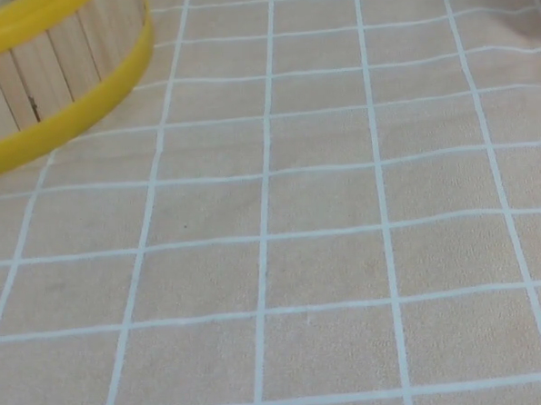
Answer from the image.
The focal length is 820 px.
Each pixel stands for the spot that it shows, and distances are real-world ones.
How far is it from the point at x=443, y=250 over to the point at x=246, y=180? 95 mm
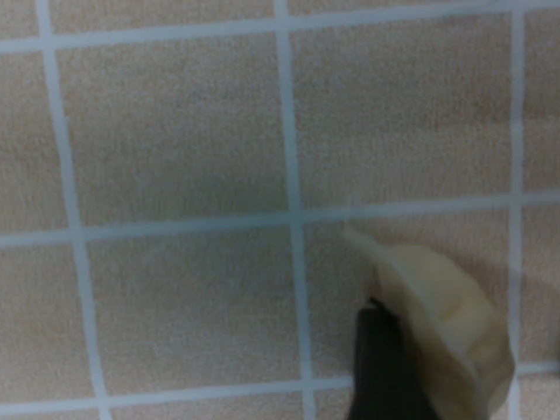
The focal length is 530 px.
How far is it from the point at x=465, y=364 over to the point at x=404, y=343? 12 mm
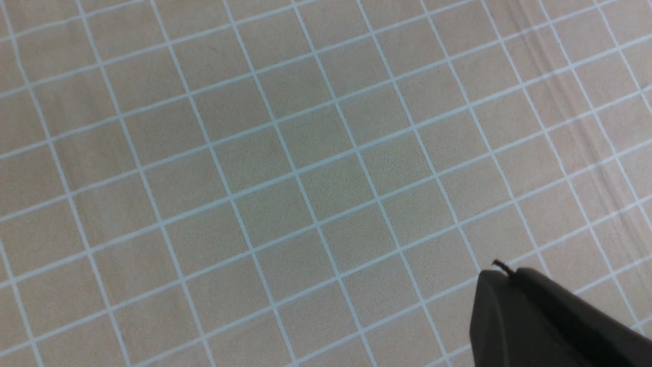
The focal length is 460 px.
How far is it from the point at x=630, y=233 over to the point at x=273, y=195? 280 mm
